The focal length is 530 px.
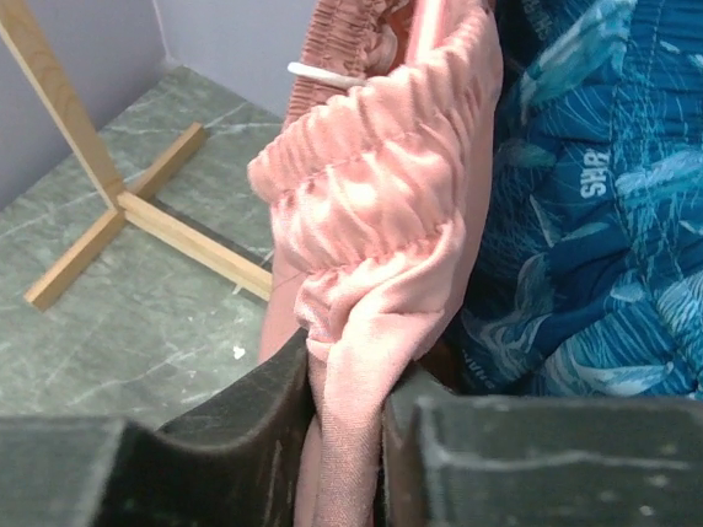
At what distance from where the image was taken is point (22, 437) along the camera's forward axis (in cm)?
3.3

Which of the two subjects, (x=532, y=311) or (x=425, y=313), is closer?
(x=425, y=313)

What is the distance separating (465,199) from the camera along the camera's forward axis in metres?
0.10

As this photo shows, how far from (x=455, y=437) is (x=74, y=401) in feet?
1.83

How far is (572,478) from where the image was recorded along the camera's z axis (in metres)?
0.03

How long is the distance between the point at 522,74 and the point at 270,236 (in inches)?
16.54

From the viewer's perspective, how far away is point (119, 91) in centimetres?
69.2

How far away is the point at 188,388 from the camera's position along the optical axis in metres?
0.52

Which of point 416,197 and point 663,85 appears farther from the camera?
point 663,85

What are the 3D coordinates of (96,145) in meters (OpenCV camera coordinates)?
(-0.240, -0.111, 0.506)

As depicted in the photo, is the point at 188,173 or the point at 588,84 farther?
the point at 188,173

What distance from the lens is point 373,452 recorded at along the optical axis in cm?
9.1

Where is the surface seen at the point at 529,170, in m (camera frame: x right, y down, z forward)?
(0.069, -0.036, 0.203)

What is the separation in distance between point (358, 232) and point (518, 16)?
0.624ft

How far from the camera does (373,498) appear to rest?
94mm

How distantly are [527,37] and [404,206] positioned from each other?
0.17 m

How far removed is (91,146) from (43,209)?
0.16 meters

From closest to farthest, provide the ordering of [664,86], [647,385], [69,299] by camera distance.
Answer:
[647,385] < [664,86] < [69,299]

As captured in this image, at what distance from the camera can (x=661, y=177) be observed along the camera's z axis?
0.556 ft

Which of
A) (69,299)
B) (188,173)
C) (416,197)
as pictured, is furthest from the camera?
(188,173)

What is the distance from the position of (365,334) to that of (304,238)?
0.02 metres

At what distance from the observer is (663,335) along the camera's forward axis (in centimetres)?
15.0

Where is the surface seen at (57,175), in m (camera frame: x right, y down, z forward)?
(-0.343, -0.103, 0.630)
